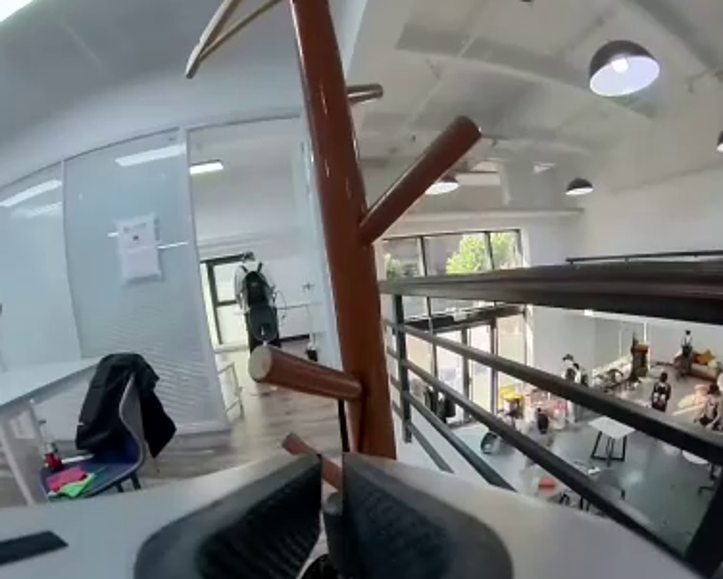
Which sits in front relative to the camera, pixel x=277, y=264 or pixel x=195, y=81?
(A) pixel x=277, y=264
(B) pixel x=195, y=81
B
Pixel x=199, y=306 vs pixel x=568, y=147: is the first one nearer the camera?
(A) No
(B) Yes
B
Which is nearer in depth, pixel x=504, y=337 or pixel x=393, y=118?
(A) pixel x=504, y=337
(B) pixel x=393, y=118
B
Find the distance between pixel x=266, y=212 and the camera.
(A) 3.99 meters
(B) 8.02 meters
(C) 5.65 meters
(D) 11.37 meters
A
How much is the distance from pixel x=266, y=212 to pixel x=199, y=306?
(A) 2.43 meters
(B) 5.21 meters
A
